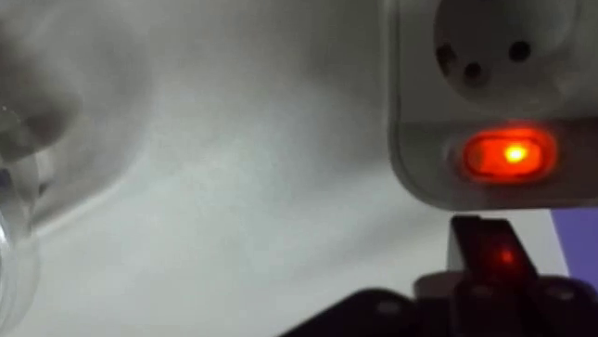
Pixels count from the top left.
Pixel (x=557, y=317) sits 11.5 cm from the camera.
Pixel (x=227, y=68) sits 20.4 cm from the camera.
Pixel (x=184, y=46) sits 20.3 cm from the camera.
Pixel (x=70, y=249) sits 22.9 cm from the camera.
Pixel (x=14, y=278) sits 16.5 cm from the camera.
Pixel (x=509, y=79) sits 16.4 cm from the camera.
